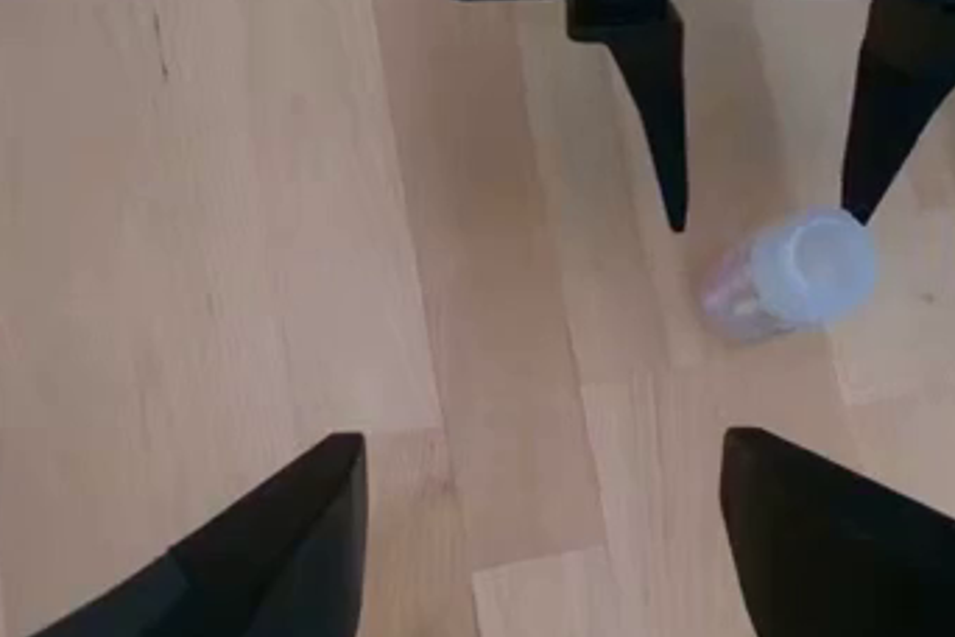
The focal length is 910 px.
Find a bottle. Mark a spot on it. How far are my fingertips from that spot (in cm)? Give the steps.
Where the fingertips would meet: pixel (557, 483), depth ~ 10.9 cm
Bottle: pixel (791, 280), depth ~ 26.4 cm
Ahead = object depth - fingertip depth = 26.4 - 10.9 = 15.5 cm
Right of the fingertips ~ 8.3 cm
Down from the fingertips ~ -3.3 cm
Straight-line distance = sqrt(ahead**2 + right**2 + down**2) = sqrt(15.5**2 + 8.3**2 + (-3.3)**2) = 17.9 cm
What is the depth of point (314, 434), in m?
0.29
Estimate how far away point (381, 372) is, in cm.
30.0
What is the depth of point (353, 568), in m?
0.10
